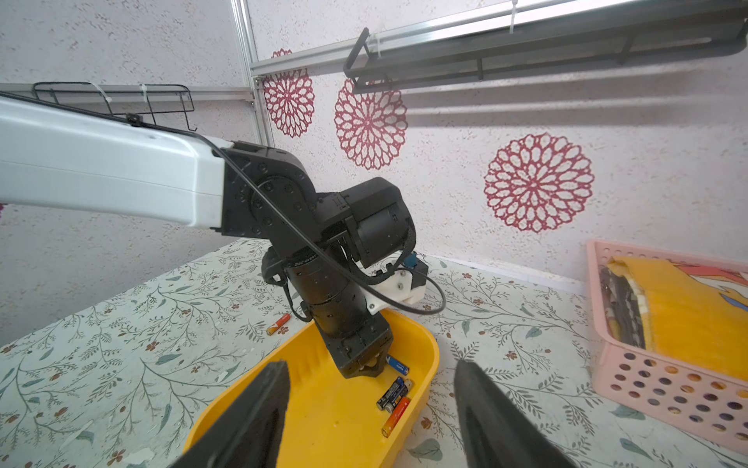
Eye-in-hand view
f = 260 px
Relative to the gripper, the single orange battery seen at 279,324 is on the left.
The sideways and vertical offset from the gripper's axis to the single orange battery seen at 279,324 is 0.158m to the left and 0.242m down.
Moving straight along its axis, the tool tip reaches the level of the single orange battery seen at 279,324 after 0.264m.
